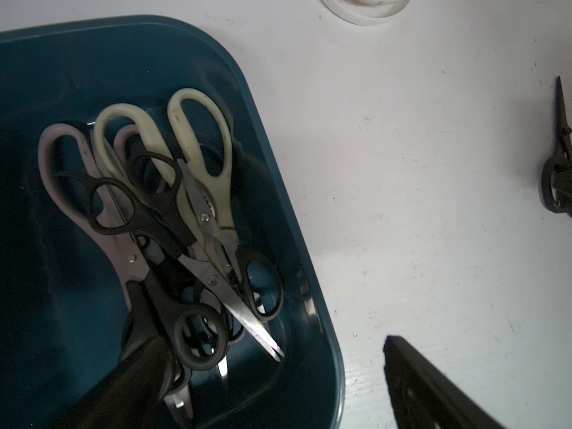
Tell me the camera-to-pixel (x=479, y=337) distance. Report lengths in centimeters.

23.8 cm

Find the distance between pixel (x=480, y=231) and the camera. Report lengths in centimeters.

25.6 cm

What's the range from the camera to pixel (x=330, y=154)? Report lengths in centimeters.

22.2 cm

